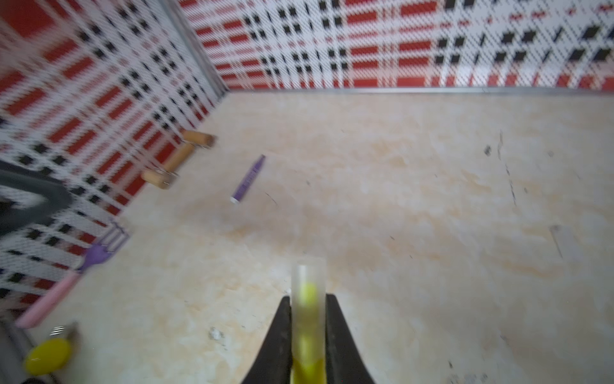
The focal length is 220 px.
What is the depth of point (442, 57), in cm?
47.6
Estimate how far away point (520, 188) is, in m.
0.319
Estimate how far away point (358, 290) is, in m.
0.298
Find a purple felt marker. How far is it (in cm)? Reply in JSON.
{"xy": [252, 173], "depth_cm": 47.4}
